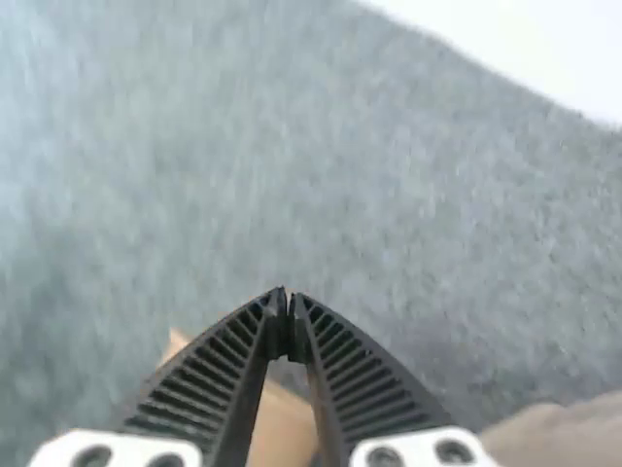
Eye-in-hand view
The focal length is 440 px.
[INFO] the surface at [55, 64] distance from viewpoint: 12.6 inches.
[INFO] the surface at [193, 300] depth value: 9.3 inches.
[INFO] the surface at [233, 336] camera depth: 4.2 inches.
